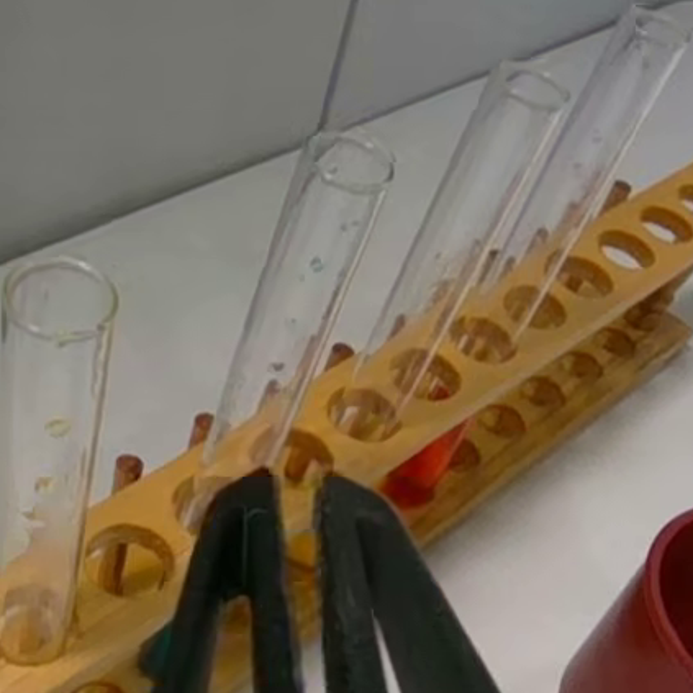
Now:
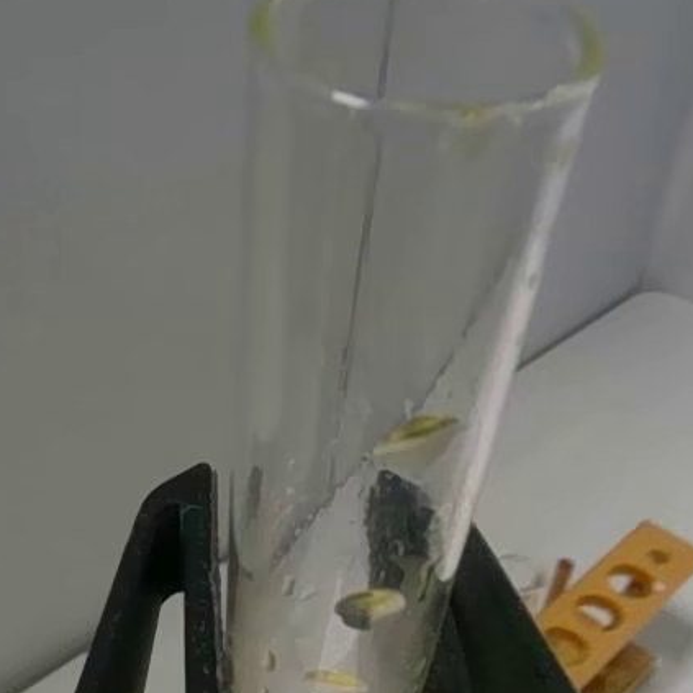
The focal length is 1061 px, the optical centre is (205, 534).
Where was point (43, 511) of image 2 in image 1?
[6, 27]
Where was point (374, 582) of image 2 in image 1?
moved
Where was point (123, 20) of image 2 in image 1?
out of view
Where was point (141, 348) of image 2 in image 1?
out of view
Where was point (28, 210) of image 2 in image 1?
out of view
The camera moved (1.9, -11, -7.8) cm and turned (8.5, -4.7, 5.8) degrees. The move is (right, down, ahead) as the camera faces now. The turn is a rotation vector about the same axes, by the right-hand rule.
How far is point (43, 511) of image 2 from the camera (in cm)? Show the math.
Match in image 1: (6, 27)
Lens distortion: small
Without the rotation = (6, 27) rotated by (-8.5, 4.7, -5.8) degrees = (64, 230)
Disparity in y = 230 - 511 = -281 px
Pixels from centre = 230 - 534 = -304 px
Depth = (focal length * move down - pixels from centre * move ahead) / disparity = (1061 * (-11) - (-304) * (-7.8)) / (-281) = (-11671 - 2371.2) / (-281) = -14042.2 / (-281) = 50.0 cm
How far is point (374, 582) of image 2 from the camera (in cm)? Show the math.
Match in image 1: it moved, so can't triangulate
Depth ≈ 9.6 cm
